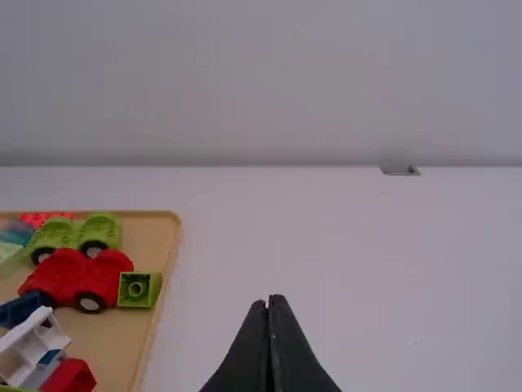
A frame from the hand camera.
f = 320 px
gripper has to go left to reach the red block located at x=73, y=376? Return a boolean.

true

gripper has to go right for the car located at x=80, y=282? Return a boolean.

false

Should the arm shift up or down, in the image from its camera, to be aimed at the red block located at x=73, y=376?

down

How far must the jaws travel forward to reach the level of the car located at x=80, y=282? I need it in centimeters.

16.6 centimeters

